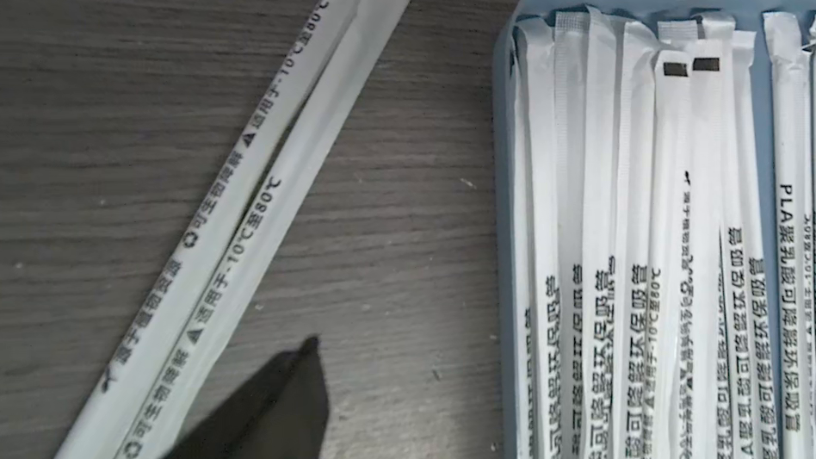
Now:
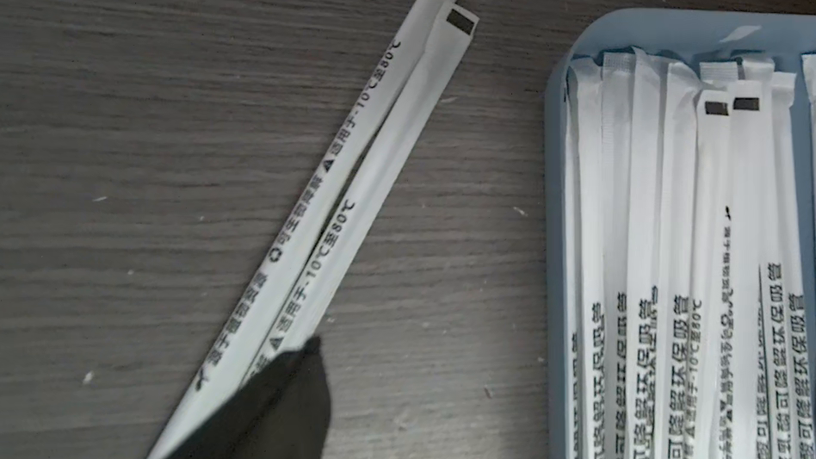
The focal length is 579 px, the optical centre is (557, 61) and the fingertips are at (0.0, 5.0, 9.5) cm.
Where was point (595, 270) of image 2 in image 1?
[548, 242]
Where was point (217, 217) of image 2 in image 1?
[122, 201]
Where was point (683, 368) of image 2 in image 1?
[641, 338]
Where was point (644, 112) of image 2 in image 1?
[599, 74]
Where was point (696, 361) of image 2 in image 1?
[656, 330]
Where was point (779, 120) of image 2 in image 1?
[740, 80]
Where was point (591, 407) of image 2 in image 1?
[546, 384]
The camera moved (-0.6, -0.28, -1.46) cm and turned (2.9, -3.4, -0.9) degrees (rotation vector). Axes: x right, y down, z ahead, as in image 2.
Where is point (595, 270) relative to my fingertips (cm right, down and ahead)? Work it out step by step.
Same point in image 1: (548, 242)
Lens distortion: small
With the camera's turn undone = (548, 242) rotated by (-2.9, 3.4, 0.9) degrees = (579, 275)
Shift in x = 579 - 595 = -16 px
Pixels from centre = 579 - 557 = 22 px
Depth = (focal length * move right - pixels from centre * move ahead) / shift = (579 * (-0.6) - 22 * (-1.46)) / (-16) = (-347.4 - (-32.12)) / (-16) = -315.28 / (-16) = 19.7 cm
Right of the camera: about 1.3 cm
Down from the camera: about 6.7 cm
From the fingertips = (right, down, depth) - fingertips = (1.3, 6.7, 19.7) - (0.0, 5.0, 9.5) = (1.3, 1.7, 10.2) cm
Between the fingers? no
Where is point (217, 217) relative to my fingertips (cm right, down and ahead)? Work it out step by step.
Same point in image 1: (122, 201)
Lens distortion: small
With the camera's turn undone = (122, 201) rotated by (-2.9, 3.4, 0.9) degrees = (166, 219)
Shift in x = 166 - 217 = -51 px
Pixels from centre = 166 - 557 = -391 px
Depth = (focal length * move right - pixels from centre * move ahead) / shift = (579 * (-0.6) - (-391) * (-1.46)) / (-51) = (-347.4 - 570.86) / (-51) = -918.26 / (-51) = 18.0 cm
Right of the camera: about -10.6 cm
Down from the camera: about 4.6 cm
From the fingertips = (right, down, depth) - fingertips = (-10.6, 4.6, 18.0) - (0.0, 5.0, 9.5) = (-10.6, -0.4, 8.5) cm
Between the fingers? no
